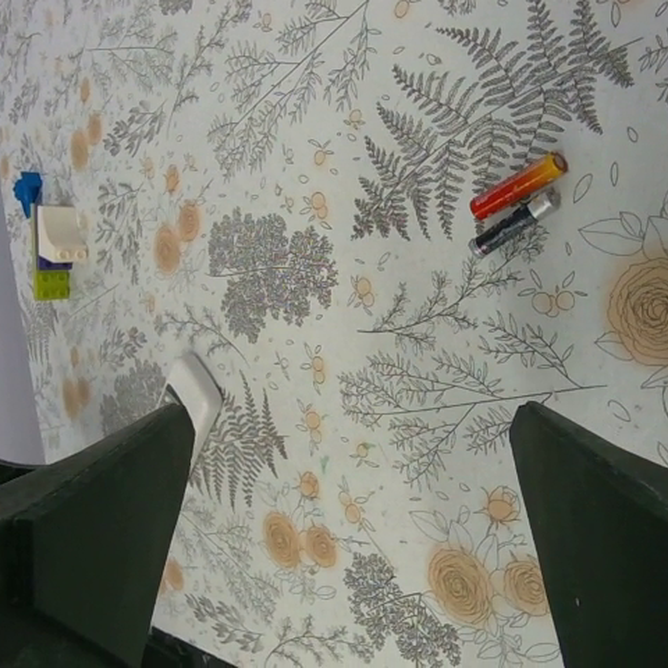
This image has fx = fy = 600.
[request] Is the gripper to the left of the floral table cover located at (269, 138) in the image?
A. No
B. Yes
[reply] A. No
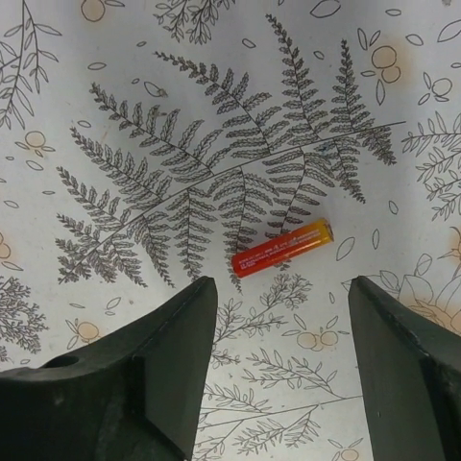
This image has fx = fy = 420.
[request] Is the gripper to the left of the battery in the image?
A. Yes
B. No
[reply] A. Yes
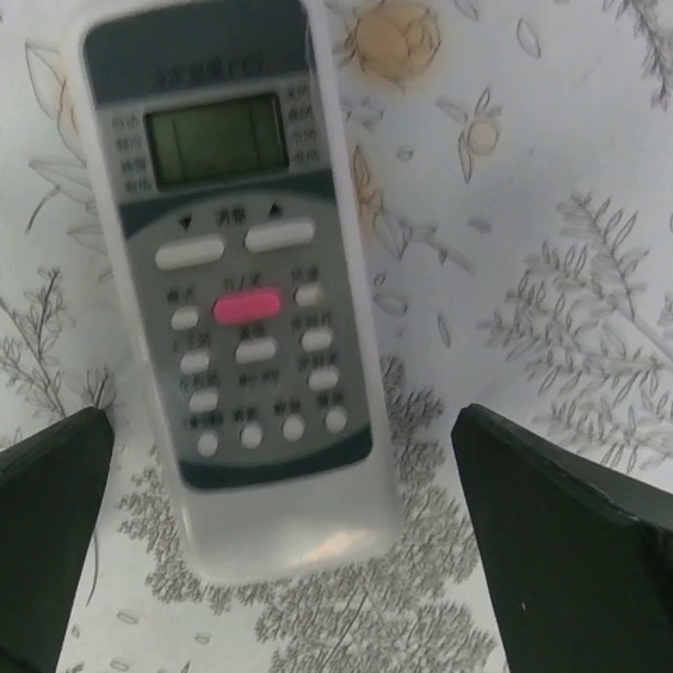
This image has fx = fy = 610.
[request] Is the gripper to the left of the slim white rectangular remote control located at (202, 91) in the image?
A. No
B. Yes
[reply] A. No
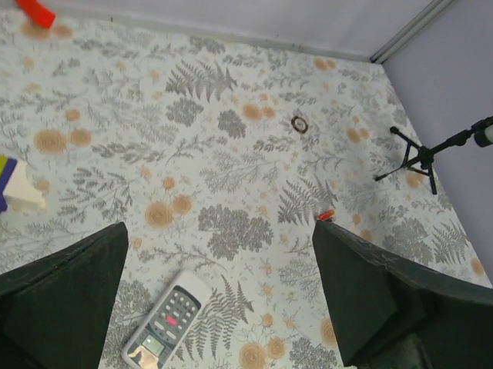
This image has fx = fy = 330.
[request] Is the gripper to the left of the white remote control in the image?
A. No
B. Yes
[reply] A. No
